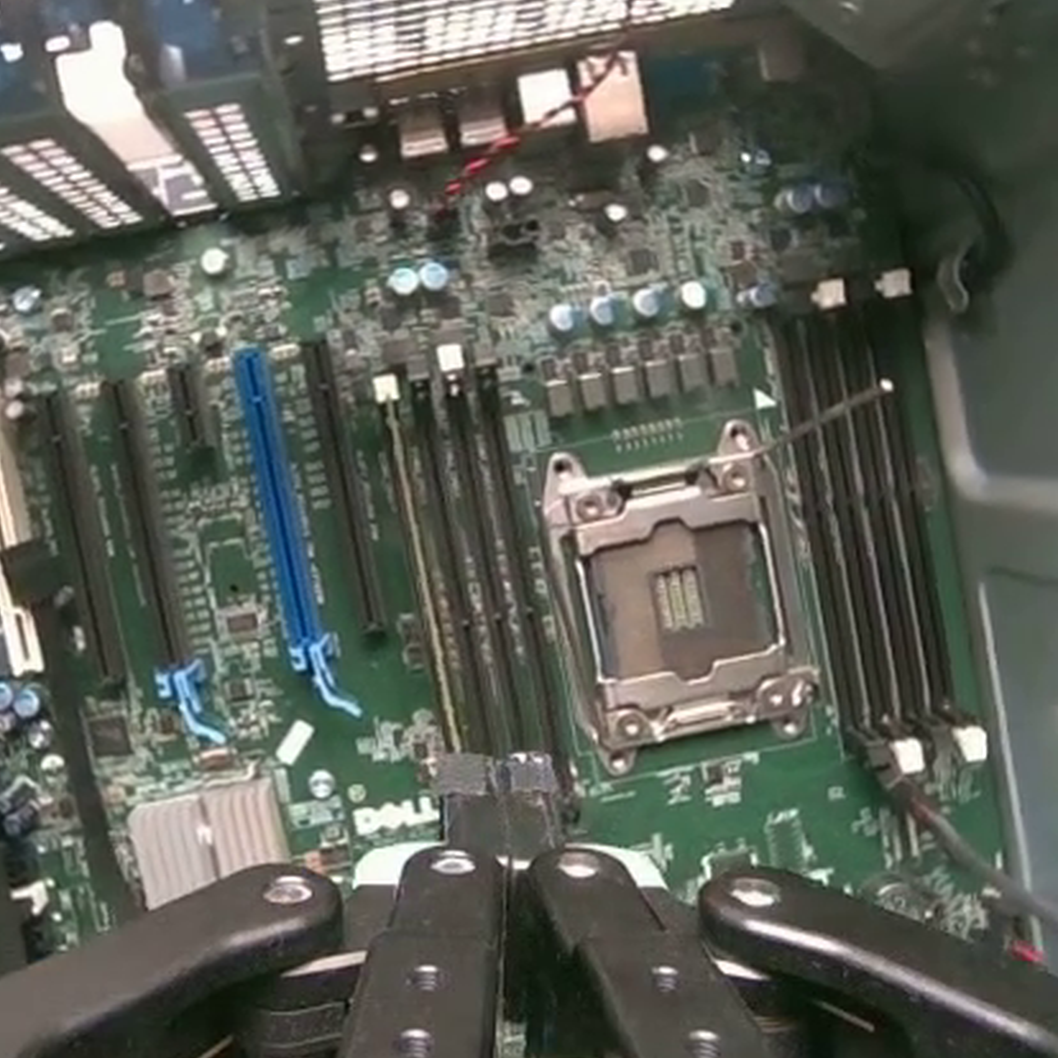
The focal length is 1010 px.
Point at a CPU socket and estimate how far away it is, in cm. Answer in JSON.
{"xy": [670, 560], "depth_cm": 31.4}
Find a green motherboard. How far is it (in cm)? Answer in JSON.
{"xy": [573, 343], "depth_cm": 31.3}
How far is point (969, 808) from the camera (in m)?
0.325
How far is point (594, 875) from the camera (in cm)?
11.0
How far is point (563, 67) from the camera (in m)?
0.283
